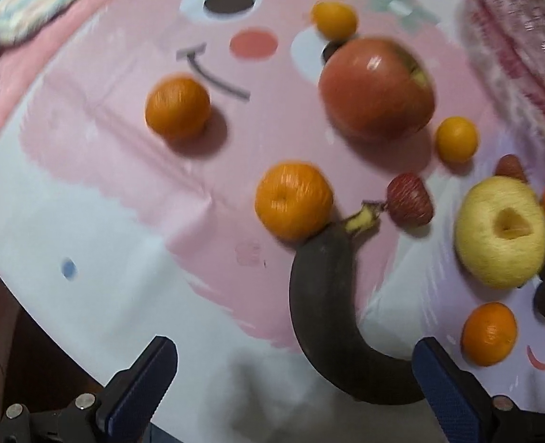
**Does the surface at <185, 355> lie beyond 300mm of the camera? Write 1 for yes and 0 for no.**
0

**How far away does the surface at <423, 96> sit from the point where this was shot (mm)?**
Somewhere near 130mm.

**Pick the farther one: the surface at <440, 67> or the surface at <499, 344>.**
The surface at <440, 67> is further.

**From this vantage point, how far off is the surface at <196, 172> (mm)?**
About 171mm from the camera.

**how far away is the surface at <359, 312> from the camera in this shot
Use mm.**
Its depth is about 166mm.

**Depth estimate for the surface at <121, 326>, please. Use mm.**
I'd estimate 157mm.

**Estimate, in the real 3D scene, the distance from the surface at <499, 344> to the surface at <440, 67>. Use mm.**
Roughly 218mm in a straight line.

